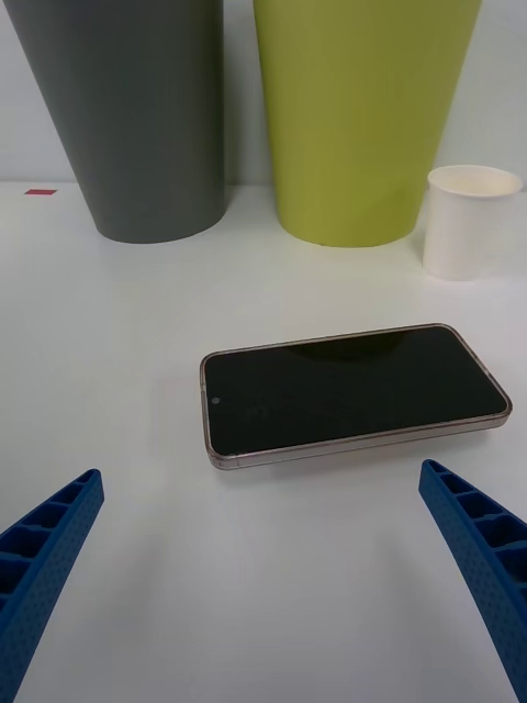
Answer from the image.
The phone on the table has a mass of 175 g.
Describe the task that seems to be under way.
The gripper seems to be approaching the phone to pick it up.
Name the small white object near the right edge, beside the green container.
A small cup
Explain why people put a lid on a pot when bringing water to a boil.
A lid traps heat and steam, so the water boils sooner.
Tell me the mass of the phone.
The phone has a mass of 175 g.
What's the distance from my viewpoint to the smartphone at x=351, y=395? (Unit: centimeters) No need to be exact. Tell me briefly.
Estimated at 24cm.
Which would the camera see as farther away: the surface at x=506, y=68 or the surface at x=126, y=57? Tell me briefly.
The surface at x=506, y=68 is farther.
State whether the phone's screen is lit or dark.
Dark
